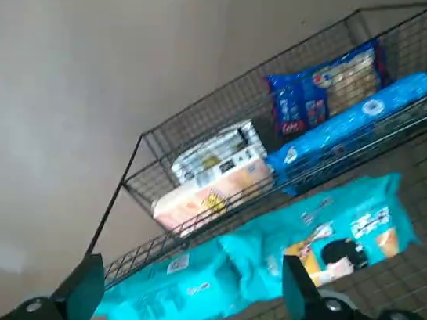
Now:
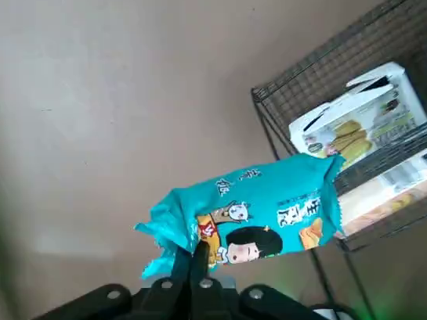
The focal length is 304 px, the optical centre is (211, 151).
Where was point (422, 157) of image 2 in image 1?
[219, 167]
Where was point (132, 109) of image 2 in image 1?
[61, 134]
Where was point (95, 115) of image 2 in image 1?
[31, 136]
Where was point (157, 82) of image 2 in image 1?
[82, 116]
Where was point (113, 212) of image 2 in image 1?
[31, 224]
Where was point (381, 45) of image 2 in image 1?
[244, 107]
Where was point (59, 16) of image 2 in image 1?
[18, 61]
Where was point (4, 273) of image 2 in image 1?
out of view
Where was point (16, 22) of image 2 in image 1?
out of view
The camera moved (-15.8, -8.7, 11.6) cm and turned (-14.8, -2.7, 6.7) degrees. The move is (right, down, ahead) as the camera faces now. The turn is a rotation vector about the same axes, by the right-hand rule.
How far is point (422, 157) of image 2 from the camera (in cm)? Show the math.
In image 1: (219, 167)
Lens distortion: small
Corrected for the turn = (219, 167) rotated by (14.8, 2.7, -6.7) degrees = (231, 86)
Disparity in x = 231 − 422 = -191 px
Pixels from centre = 231 − 211 = 20 px
Depth = (focal length × move right − pixels from centre × move ahead) / disparity = (304 × (-15.8) − 20 × 11.6) / (-191) = (-4803.2 − 232) / (-191) = -5035.2 / (-191) = 26.4 cm
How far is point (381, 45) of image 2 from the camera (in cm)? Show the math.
In image 1: (244, 107)
Lens distortion: small
Corrected for the turn = (244, 107) rotated by (14.8, 2.7, -6.7) degrees = (251, 16)
Disparity in x = 251 − 381 = -130 px
Pixels from centre = 251 − 211 = 40 px
Depth = (focal length × move right − pixels from centre × move ahead) / disparity = (304 × (-15.8) − 40 × 11.6) / (-130) = (-4803.2 − 464) / (-130) = -5267.2 / (-130) = 40.5 cm
